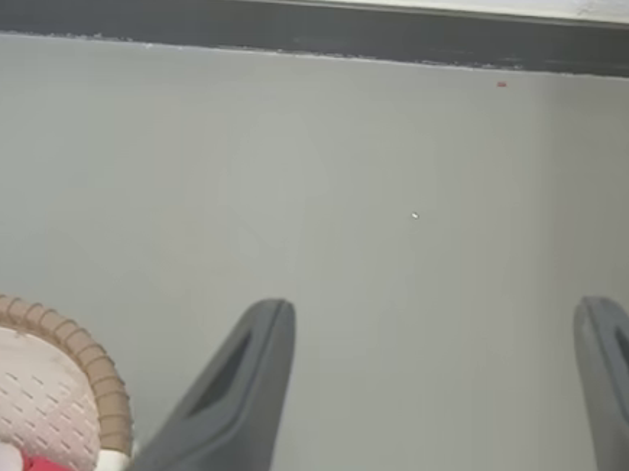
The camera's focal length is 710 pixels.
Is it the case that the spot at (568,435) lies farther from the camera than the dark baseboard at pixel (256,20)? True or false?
false

